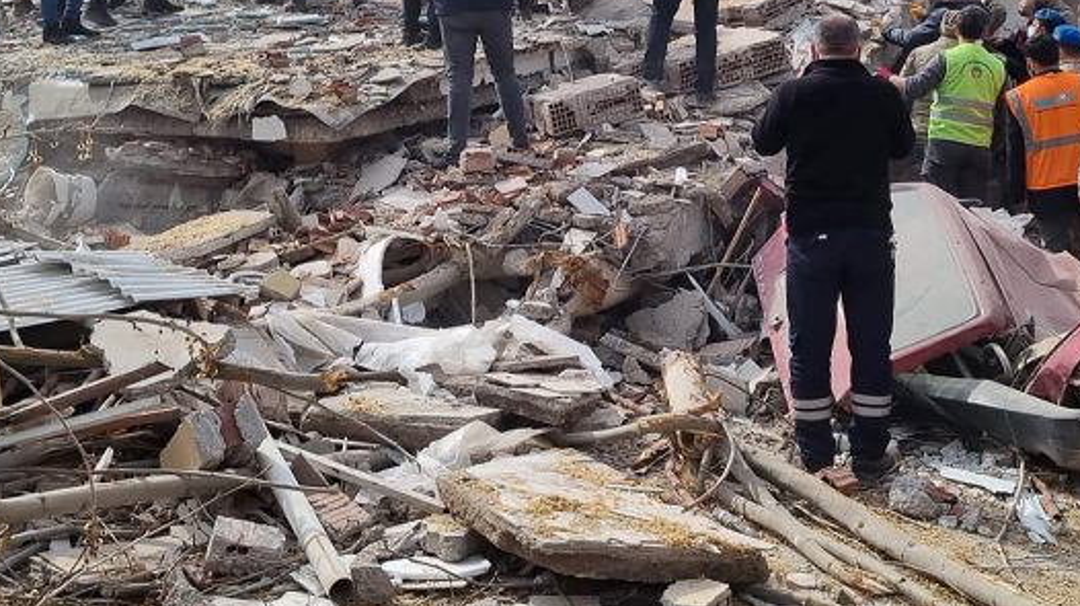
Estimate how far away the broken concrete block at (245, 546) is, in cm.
407.8
